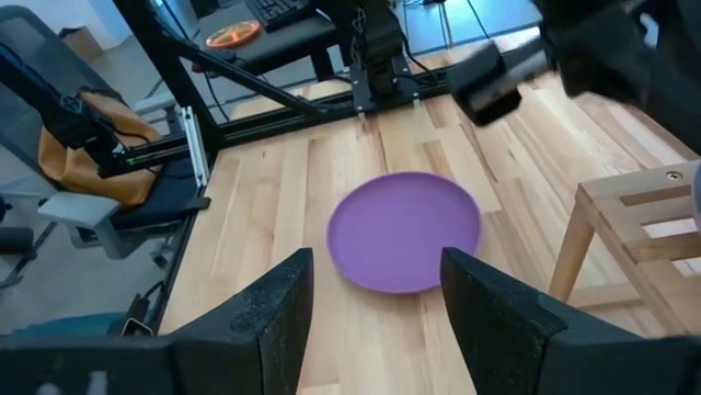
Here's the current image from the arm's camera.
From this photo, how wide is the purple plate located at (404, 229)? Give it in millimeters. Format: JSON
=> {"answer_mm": 198}
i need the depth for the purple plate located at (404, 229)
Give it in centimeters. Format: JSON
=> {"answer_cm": 47.6}
